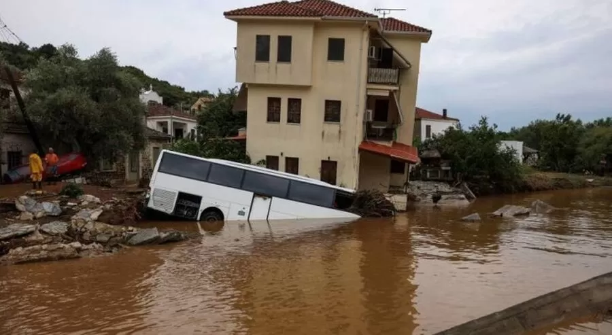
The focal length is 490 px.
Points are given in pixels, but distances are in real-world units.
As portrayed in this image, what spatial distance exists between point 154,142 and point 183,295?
29.1 meters

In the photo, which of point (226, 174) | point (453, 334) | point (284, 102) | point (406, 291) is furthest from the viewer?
point (284, 102)

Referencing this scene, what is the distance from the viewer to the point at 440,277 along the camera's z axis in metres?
10.7

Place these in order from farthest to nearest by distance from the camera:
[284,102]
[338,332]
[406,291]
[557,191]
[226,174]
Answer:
[557,191] > [284,102] > [226,174] > [406,291] > [338,332]

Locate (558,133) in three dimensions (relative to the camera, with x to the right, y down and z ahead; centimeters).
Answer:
(2932, -395, 5697)

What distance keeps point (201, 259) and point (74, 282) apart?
313 cm

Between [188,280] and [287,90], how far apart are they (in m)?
16.8

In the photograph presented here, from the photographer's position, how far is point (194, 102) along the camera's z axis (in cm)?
6888

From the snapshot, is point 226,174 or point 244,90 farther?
point 244,90

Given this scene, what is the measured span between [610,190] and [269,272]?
136 feet

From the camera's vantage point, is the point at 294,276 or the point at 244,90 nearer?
the point at 294,276

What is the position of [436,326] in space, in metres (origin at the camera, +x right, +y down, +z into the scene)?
(1.99, 2.43, 7.48)

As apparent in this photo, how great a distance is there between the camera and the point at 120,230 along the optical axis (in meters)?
14.1

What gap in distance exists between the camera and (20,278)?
998 cm

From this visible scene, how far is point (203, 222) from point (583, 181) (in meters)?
40.7

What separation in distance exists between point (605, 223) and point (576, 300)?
56.2 feet

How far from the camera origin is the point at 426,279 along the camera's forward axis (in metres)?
10.5

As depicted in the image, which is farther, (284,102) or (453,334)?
(284,102)

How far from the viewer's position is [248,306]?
8406mm

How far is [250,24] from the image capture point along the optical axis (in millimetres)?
25094

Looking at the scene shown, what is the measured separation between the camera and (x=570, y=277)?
35.5 feet

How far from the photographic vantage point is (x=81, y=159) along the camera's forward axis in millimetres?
25094

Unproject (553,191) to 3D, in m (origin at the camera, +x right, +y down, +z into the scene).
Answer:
(20.91, 2.01, 41.41)
